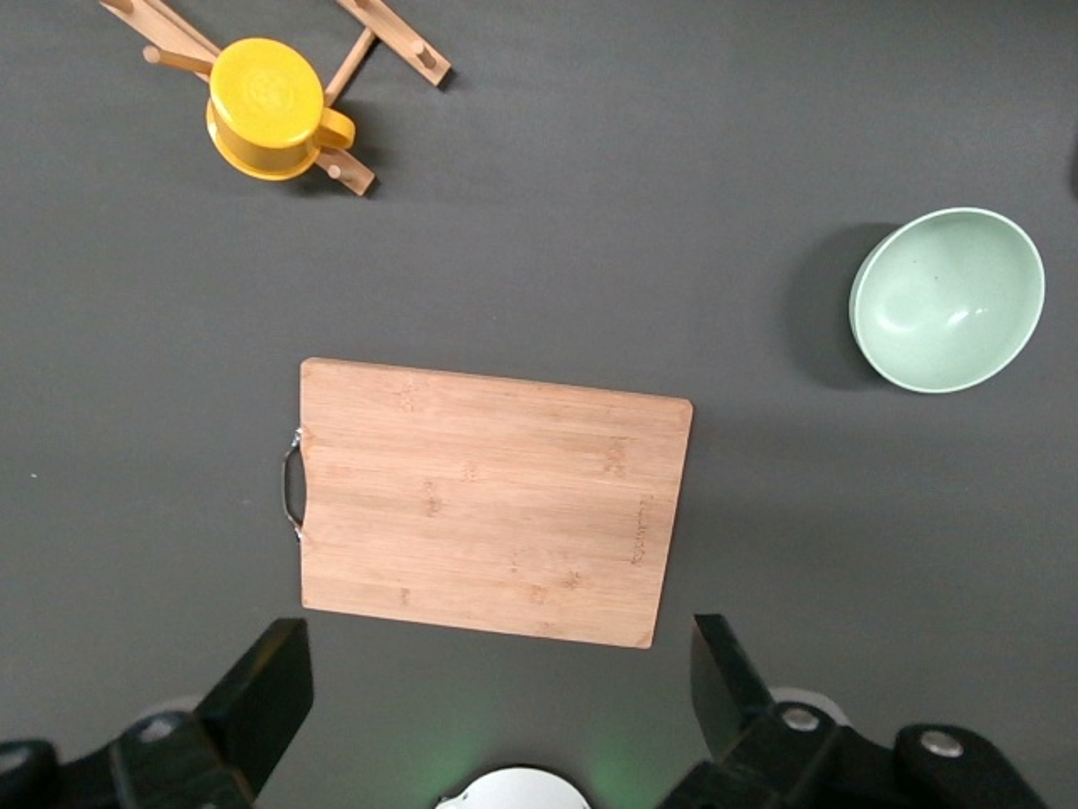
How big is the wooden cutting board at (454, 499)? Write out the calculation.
Actual size ≈ 32.4 cm
Edges: (307, 483), (672, 524)
Size in pixels = √((672 − 307)² + (524 − 483)²) = 367 px
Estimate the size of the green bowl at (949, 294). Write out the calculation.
Actual size ≈ 13.1 cm
Edges: (910, 223), (988, 378)
Size in pixels = √((988 − 910)² + (378 − 223)²) = 174 px
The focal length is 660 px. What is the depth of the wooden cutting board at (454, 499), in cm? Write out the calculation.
Depth = focal length × actual size / size in pixels = 660 × 32.4 / 367 = 58.3 cm
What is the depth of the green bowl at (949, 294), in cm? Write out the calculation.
Depth = focal length × actual size / size in pixels = 660 × 13.1 / 174 = 49.7 cm
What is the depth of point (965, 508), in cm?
57.1
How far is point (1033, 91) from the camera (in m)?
0.482
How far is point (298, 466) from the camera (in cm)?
58.3
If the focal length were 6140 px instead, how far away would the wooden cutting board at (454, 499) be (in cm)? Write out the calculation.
Depth = focal length × actual size / size in pixels = 6140 × 32.4 / 367 = 542.1 cm
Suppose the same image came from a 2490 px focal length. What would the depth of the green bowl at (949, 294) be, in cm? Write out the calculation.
Depth = focal length × actual size / size in pixels = 2490 × 13.1 / 174 = 187.5 cm
